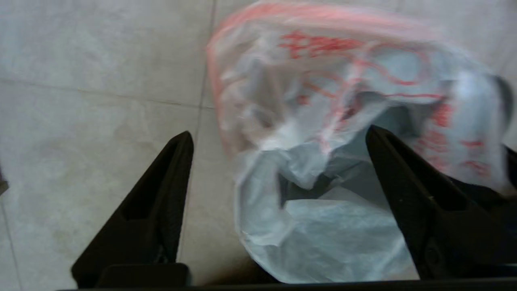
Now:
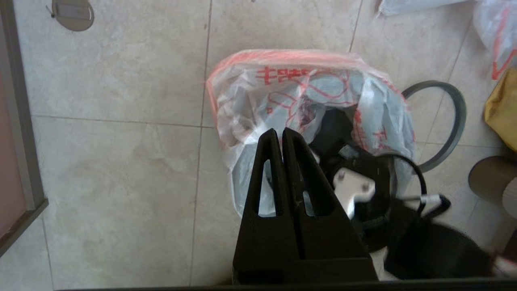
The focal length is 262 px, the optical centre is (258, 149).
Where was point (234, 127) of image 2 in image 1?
[245, 122]
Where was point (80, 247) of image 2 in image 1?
[50, 237]
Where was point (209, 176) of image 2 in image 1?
[206, 166]
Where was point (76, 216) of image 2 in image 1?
[44, 202]
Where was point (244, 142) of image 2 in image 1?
[261, 147]
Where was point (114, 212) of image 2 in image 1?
[91, 201]
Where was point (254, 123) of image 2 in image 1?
[278, 119]
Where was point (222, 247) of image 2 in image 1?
[216, 245]
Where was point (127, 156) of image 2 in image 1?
[107, 136]
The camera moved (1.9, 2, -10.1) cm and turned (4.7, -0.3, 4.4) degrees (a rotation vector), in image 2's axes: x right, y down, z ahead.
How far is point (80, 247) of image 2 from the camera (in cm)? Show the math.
Same point in image 1: (50, 237)
Lens distortion: small
Corrected for the turn = (50, 237) rotated by (-4.7, 0.3, -4.4) degrees = (54, 278)
Disparity in y = 278 - 247 = 31 px
Pixels from centre = 278 - 149 = 129 px
Depth = (focal length * move down - pixels from centre * move ahead) / disparity = (262 * 2 - 129 * (-10.1)) / 31 = (524 - (-1302.9)) / 31 = 1826.9 / 31 = 58.9 cm
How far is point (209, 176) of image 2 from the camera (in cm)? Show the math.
Same point in image 1: (206, 166)
Lens distortion: small
Corrected for the turn = (206, 166) rotated by (-4.7, 0.3, -4.4) degrees = (209, 192)
Disparity in y = 192 - 176 = 16 px
Pixels from centre = 192 - 149 = 43 px
Depth = (focal length * move down - pixels from centre * move ahead) / disparity = (262 * 2 - 43 * (-10.1)) / 16 = (524 - (-434.3)) / 16 = 958.3 / 16 = 59.9 cm
